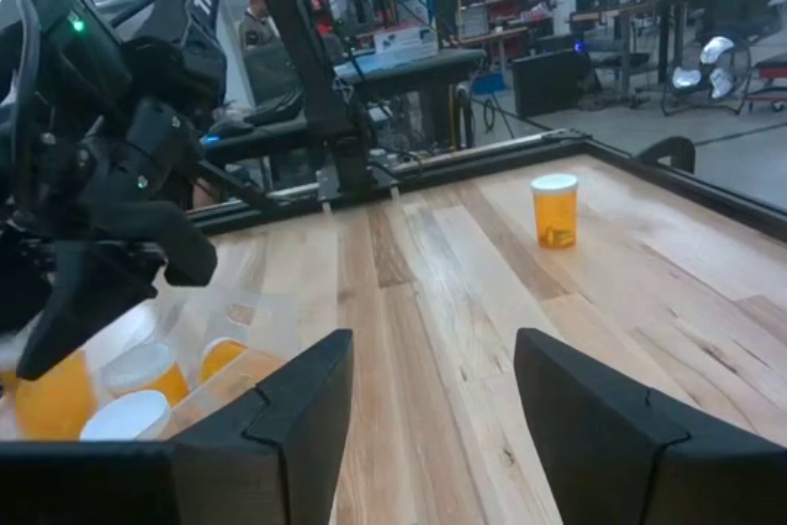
* **the white cap near column 131, row 417 lateral offset from the fingertips:** 15.1cm to the left.
* **Own-frame vertical fingertip shift toward the white cap near column 131, row 417:** Down.
* **fingertip approach offset of the white cap near column 131, row 417:** 11.2cm.
